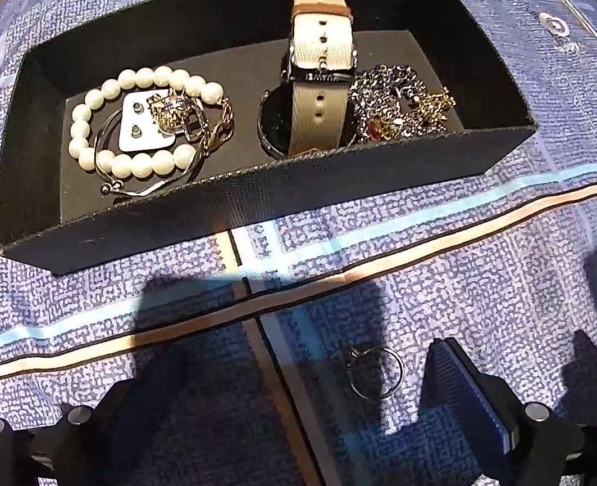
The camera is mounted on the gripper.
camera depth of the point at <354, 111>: 5.4 inches
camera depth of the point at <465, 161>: 4.8 inches
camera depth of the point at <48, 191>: 4.7 inches
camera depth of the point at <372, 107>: 5.5 inches
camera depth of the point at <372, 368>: 4.6 inches
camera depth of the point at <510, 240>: 5.1 inches
